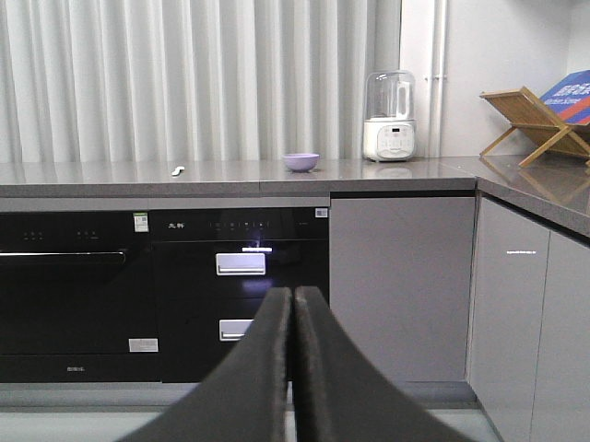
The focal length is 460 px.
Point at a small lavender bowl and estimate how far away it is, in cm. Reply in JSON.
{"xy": [301, 161], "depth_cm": 158.8}
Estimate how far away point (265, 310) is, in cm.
10.0
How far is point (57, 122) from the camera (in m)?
2.08
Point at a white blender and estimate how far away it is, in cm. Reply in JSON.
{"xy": [387, 114], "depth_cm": 190.1}
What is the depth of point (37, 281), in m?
1.53
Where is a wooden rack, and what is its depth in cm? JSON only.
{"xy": [539, 124], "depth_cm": 170.7}
